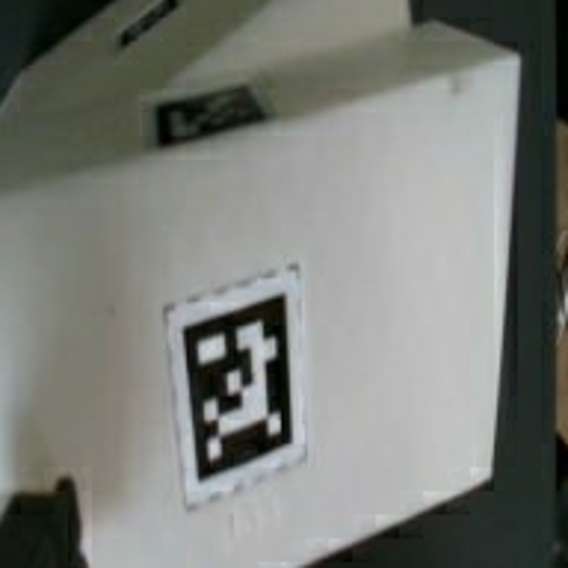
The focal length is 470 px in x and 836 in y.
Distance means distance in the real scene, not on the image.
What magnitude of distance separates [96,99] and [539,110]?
11.25 inches

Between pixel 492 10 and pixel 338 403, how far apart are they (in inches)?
9.33

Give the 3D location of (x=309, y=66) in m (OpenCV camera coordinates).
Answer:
(0.006, -0.027, 0.104)

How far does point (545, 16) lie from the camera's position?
29.0 centimetres

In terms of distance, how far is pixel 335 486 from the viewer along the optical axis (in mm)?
102

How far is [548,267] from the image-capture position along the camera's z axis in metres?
0.340

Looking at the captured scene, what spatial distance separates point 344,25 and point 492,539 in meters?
0.362

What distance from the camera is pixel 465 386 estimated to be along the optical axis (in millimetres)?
106

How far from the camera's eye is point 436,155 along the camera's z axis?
3.56 inches

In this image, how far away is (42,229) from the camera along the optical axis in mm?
73

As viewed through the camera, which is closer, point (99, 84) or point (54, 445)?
point (54, 445)

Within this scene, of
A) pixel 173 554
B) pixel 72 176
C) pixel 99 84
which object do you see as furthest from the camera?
pixel 99 84

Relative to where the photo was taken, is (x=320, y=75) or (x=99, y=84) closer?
(x=320, y=75)

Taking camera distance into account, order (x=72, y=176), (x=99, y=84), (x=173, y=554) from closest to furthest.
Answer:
(x=72, y=176), (x=173, y=554), (x=99, y=84)

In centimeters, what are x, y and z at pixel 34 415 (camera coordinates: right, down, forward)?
(-4.2, 1.3, 8.0)

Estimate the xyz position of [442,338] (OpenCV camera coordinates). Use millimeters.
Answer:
(34, 7, 101)

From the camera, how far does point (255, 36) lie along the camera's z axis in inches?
4.12

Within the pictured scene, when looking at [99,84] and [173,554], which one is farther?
[99,84]

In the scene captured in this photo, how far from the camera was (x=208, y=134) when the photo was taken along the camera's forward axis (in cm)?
8.1

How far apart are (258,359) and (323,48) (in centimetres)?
4.7

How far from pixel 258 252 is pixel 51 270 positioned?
3.4 centimetres

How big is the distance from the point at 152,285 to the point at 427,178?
0.174 feet

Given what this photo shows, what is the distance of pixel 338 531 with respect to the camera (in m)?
0.105
